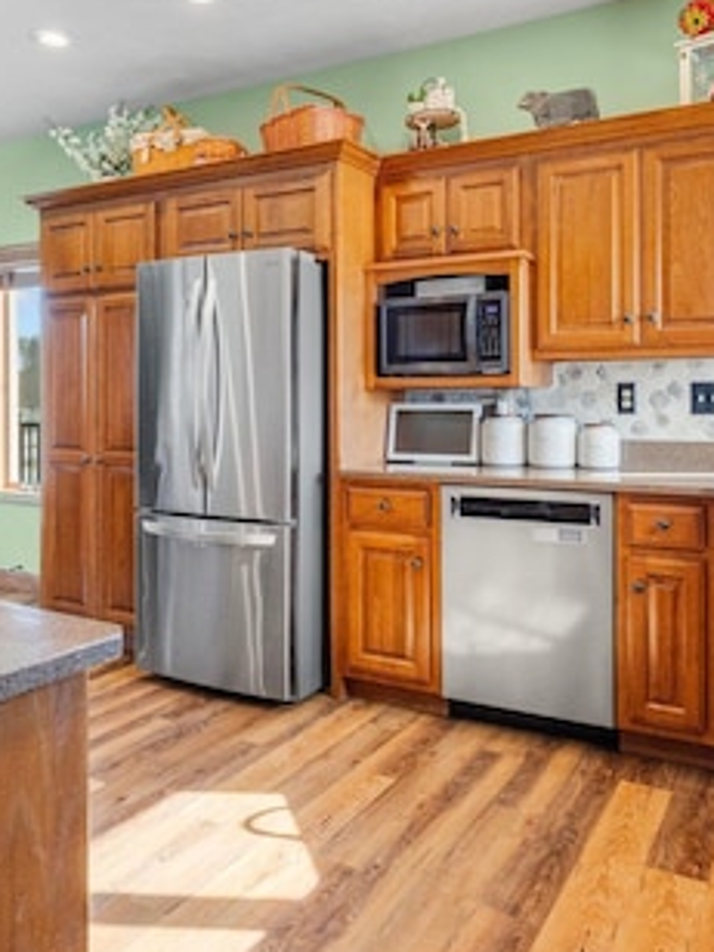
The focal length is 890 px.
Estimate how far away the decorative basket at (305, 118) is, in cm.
348.6
